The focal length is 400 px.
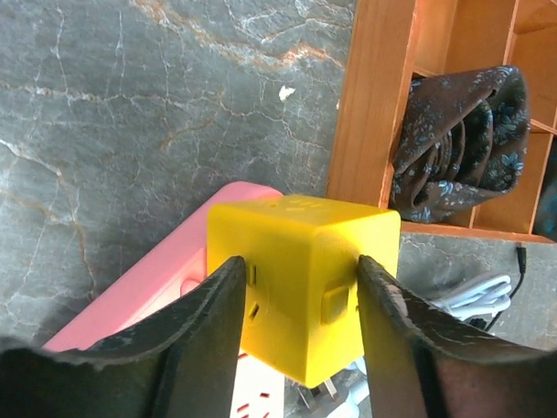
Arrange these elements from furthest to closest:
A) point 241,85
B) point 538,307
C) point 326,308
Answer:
point 538,307 > point 241,85 > point 326,308

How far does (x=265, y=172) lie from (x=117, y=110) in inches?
3.19

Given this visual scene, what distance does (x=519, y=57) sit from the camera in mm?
316

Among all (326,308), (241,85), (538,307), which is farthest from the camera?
(538,307)

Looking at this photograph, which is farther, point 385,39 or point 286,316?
point 385,39

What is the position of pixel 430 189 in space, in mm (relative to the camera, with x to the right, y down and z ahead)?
(87, -11, 220)

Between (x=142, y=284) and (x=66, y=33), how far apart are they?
0.11 m

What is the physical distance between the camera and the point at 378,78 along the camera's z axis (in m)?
0.22

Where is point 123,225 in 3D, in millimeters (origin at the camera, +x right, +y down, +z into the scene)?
(-72, 8, 190)

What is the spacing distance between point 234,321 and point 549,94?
309 mm

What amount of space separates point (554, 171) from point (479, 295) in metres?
0.11

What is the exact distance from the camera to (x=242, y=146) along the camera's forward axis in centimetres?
21.5

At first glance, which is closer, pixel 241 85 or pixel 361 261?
pixel 361 261

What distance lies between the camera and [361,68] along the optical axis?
8.99 inches

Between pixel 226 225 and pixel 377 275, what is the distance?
0.06 m

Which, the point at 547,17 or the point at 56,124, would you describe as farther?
the point at 547,17

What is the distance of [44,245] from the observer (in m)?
0.17

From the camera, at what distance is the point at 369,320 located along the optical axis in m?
0.11

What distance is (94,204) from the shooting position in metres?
0.18

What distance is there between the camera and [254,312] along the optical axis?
14.4cm

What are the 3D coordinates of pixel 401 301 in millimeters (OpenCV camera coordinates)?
(30, 23, 95)

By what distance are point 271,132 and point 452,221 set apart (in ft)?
0.44

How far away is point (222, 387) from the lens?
0.333ft
